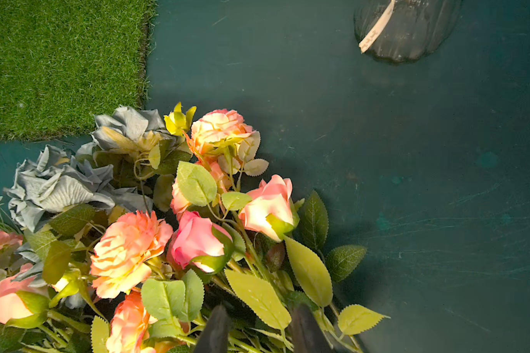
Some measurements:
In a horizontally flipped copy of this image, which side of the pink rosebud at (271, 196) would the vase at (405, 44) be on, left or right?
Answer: left
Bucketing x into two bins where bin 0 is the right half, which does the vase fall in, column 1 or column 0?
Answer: column 0
